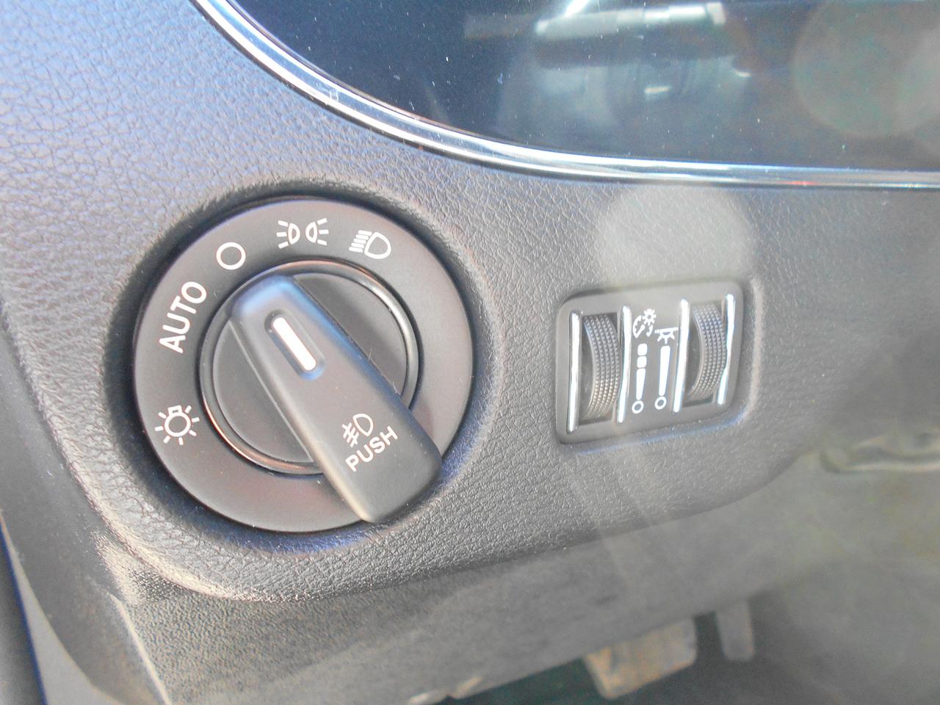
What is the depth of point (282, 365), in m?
0.14
